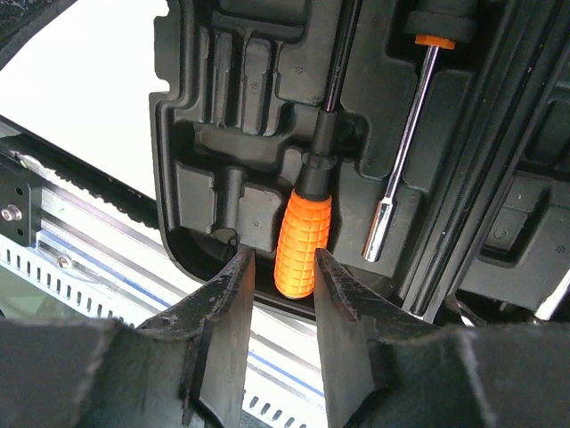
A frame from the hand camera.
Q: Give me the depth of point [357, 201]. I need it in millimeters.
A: Around 173 millimeters.
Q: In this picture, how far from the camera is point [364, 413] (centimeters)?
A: I'd estimate 6.6 centimeters.
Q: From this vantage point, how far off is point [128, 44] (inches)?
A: I'd estimate 7.7 inches.
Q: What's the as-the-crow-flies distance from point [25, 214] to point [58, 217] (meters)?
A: It comes to 0.024 meters.
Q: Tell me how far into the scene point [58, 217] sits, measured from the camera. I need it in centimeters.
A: Roughly 26.9 centimeters from the viewpoint.
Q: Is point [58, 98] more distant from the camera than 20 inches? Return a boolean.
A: False
